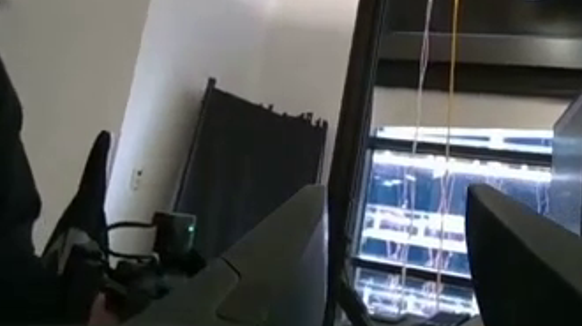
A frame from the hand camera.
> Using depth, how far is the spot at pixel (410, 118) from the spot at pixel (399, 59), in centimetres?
Roughly 42.3 centimetres.
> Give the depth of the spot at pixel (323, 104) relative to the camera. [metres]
It's 3.736 metres away.
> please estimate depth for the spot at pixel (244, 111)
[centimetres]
The spot at pixel (244, 111) sits about 359.5 centimetres away.
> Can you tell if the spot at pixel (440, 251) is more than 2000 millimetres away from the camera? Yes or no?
Yes.
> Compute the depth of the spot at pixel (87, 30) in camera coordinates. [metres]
Looks like 3.236 metres.
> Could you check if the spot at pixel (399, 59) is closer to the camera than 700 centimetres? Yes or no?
Yes.
